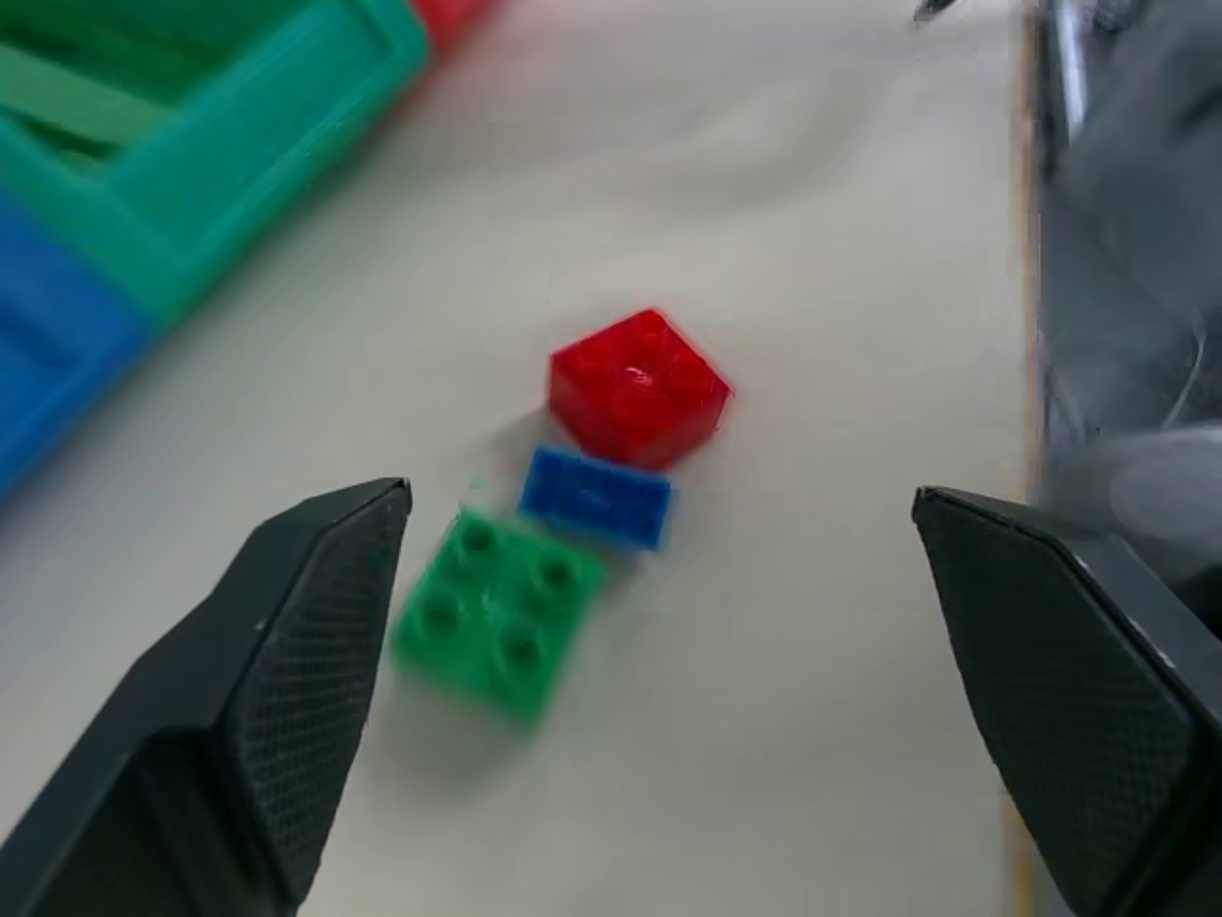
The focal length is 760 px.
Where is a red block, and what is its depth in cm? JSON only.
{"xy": [634, 392], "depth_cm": 17.5}
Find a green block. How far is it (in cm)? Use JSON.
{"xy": [222, 138], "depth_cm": 17.5}
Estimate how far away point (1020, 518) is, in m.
0.08
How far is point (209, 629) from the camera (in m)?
0.06
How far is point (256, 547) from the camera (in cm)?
7.5
